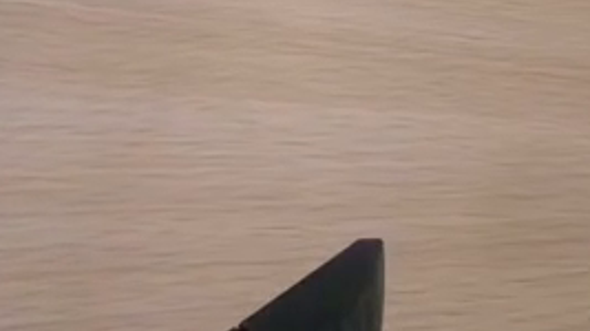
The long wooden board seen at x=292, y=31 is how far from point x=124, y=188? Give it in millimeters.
About 57 mm.

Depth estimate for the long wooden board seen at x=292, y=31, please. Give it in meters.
About 0.190 m.

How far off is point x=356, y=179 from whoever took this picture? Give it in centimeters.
About 17.3 cm.

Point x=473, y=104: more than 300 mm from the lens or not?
No.

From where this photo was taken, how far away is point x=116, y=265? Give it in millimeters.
About 165 mm.

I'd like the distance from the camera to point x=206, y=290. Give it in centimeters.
About 16.3 cm.

